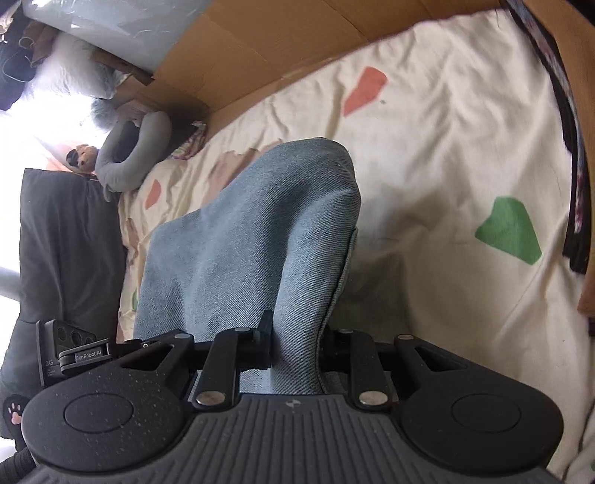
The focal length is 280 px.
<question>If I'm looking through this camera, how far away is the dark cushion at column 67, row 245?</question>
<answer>That's 64.7 cm.</answer>
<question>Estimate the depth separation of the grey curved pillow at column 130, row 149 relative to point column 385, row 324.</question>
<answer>It's 47.6 cm deeper.</answer>
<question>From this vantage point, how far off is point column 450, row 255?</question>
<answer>17.8 cm.</answer>
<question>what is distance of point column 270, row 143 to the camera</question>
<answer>Looks like 38.9 cm.</answer>
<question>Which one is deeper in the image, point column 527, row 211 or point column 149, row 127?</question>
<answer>Point column 149, row 127 is deeper.</answer>
